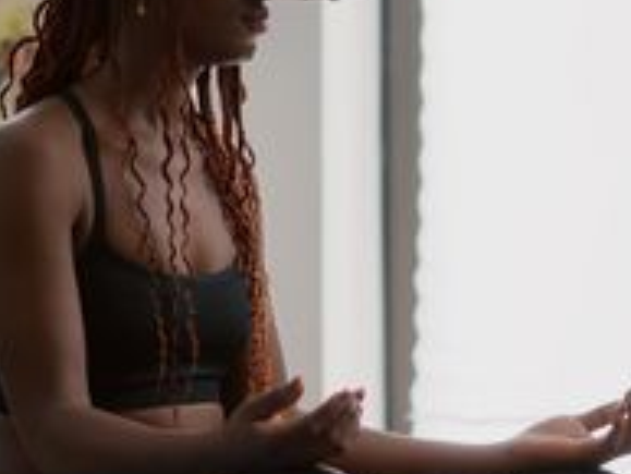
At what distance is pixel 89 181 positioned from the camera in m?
2.81

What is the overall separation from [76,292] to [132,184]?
5.6 inches

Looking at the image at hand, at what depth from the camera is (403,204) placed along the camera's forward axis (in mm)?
5838

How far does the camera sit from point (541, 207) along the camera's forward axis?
573 cm

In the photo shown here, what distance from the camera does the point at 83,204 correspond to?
279 cm

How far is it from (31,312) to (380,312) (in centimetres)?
315

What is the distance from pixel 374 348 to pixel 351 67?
0.52 m

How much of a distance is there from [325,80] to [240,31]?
2.88 meters

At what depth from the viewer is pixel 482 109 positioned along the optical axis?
5794mm

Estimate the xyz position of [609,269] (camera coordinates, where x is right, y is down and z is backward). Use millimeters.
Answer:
(528, 59, -5654)

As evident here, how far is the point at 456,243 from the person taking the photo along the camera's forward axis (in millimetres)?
5801

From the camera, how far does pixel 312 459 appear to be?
8.41 ft

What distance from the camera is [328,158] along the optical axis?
5.72 meters

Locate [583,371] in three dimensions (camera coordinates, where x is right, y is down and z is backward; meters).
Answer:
(0.48, 0.24, -5.68)

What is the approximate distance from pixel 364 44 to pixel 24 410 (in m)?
3.22

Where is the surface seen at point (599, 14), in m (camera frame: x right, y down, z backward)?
(0.51, -0.40, -5.69)

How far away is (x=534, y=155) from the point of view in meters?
5.74

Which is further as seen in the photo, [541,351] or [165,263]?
[541,351]

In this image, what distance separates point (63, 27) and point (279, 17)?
2884 mm
